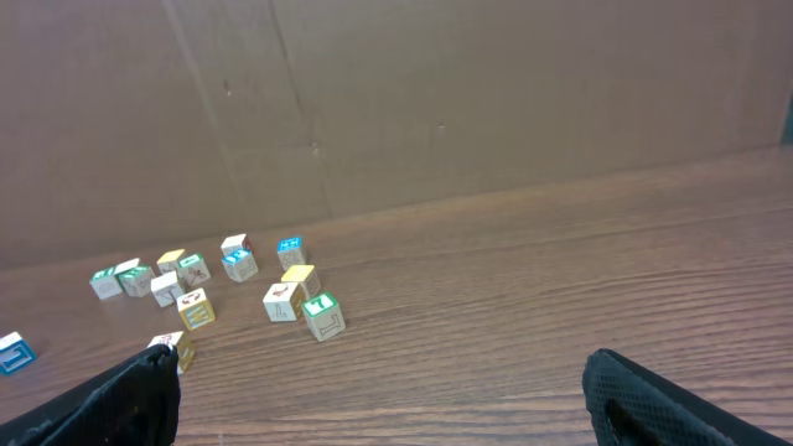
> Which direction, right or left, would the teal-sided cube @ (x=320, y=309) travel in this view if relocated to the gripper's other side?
right
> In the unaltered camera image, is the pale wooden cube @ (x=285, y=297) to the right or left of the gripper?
left
